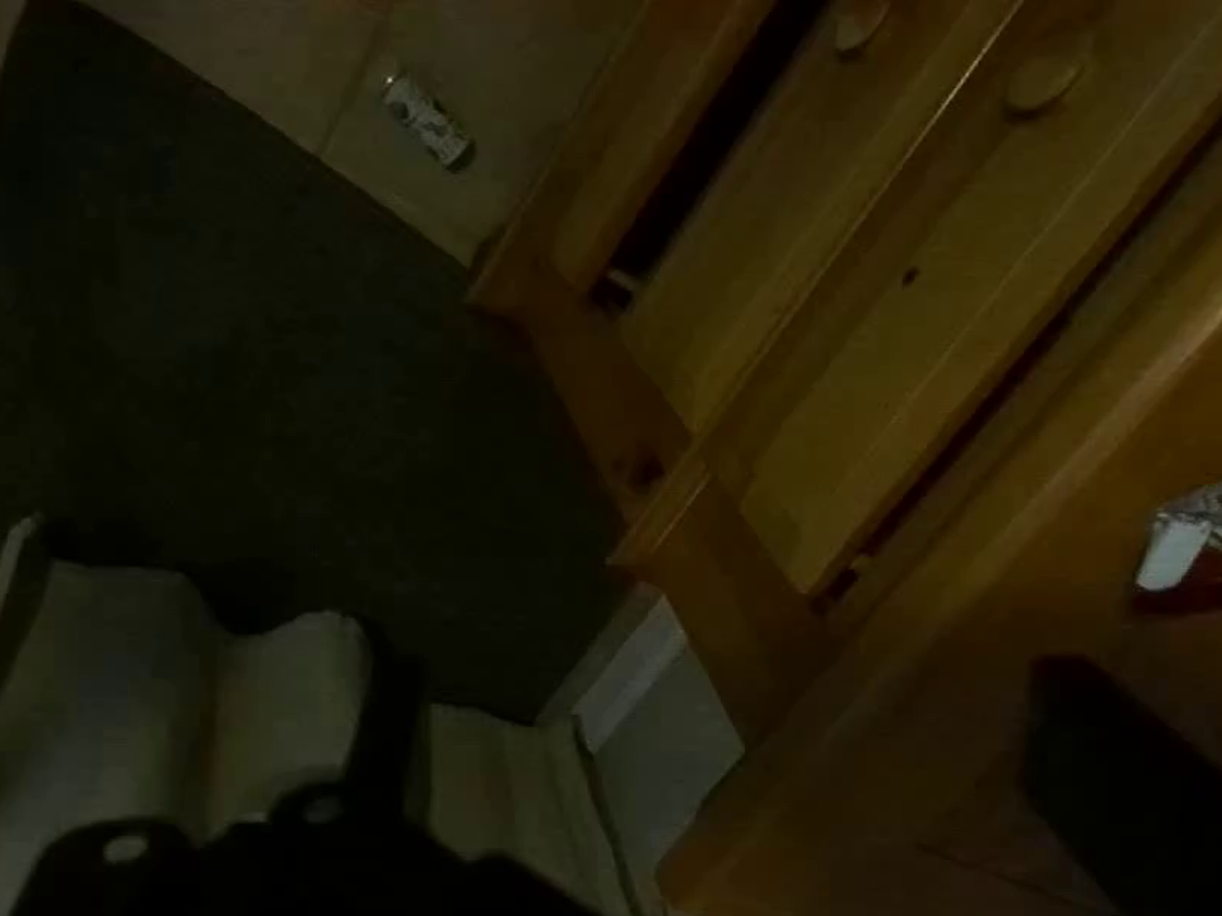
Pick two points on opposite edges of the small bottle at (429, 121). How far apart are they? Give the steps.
Real size ≈ 11.0 cm
Edge pixels: (386, 79), (469, 161)
Size in pixels = √((469 − 386)² + (161 − 79)²) = 117 px
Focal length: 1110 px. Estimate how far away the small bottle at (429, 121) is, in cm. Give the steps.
Depth = focal length × real size / size in pixels = 1110 × 11.0 / 117 = 104.4 cm
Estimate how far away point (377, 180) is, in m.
1.125
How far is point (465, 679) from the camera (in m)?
1.474
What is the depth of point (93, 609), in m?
1.178
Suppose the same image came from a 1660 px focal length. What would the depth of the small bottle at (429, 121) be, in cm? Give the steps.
Depth = focal length × real size / size in pixels = 1660 × 11.0 / 117 = 156.1 cm
